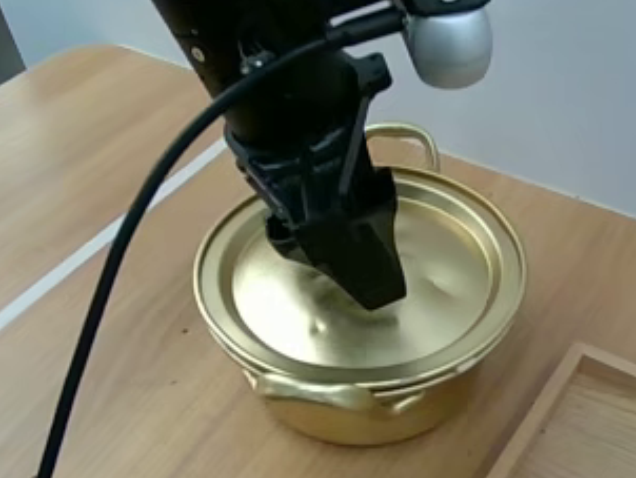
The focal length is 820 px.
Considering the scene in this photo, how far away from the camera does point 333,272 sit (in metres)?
0.35

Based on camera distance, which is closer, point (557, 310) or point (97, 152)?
point (557, 310)

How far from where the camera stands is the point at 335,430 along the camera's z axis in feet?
1.33

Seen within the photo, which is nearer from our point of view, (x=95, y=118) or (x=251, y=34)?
(x=251, y=34)

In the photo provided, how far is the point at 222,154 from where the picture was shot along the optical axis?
0.64 m

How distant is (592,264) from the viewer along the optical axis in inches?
20.35

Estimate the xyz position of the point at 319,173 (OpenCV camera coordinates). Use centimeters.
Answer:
(0.1, -2.5, 32.9)

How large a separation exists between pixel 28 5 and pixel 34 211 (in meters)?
0.31

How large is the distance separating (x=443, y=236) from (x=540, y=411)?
0.11m

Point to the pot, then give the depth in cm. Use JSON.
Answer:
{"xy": [361, 367], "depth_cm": 37.2}

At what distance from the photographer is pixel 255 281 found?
42.7 centimetres

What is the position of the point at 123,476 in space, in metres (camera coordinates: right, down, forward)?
(-0.101, 0.123, 0.424)

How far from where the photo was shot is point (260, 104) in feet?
1.07

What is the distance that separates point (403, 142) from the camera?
635 millimetres

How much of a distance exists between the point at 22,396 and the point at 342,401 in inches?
8.64

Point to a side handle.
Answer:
(405,144)

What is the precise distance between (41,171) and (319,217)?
380mm

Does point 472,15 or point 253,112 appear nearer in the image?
point 472,15

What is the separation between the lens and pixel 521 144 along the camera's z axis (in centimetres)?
57.6
